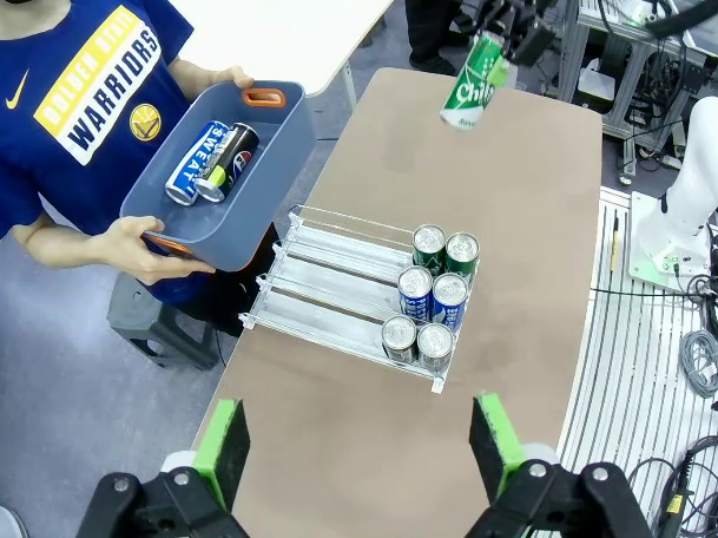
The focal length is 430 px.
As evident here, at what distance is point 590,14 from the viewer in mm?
1297

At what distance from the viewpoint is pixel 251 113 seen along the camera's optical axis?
2.175 ft

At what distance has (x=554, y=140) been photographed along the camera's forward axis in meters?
0.870

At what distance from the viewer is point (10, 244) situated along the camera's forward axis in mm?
2276

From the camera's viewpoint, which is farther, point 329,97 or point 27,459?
point 329,97

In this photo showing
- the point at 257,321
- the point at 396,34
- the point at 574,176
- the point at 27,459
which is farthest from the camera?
the point at 396,34

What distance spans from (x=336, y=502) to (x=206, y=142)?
60.2cm

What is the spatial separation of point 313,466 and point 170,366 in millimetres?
1324

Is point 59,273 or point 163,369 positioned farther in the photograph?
point 59,273

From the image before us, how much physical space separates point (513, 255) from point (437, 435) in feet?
1.174

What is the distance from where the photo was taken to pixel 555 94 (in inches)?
81.53

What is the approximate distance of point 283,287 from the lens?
2.610 ft

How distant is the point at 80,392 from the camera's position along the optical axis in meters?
1.714

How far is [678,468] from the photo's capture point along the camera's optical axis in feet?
2.066

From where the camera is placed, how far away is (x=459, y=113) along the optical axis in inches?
20.07

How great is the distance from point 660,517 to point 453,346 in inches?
24.16

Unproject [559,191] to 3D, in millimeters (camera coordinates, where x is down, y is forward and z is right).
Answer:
(-162, 811, 418)

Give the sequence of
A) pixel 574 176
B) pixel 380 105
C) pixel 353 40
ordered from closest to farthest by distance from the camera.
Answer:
pixel 574 176 → pixel 380 105 → pixel 353 40

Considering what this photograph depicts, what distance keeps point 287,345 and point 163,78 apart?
1.727 ft

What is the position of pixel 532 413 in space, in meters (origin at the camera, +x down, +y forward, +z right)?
(0.239, 0.639, 0.288)

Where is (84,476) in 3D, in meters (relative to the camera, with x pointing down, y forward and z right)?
(0.958, 1.516, -1.278)

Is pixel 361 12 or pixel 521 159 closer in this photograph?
pixel 521 159

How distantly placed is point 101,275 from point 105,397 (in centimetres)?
67.2
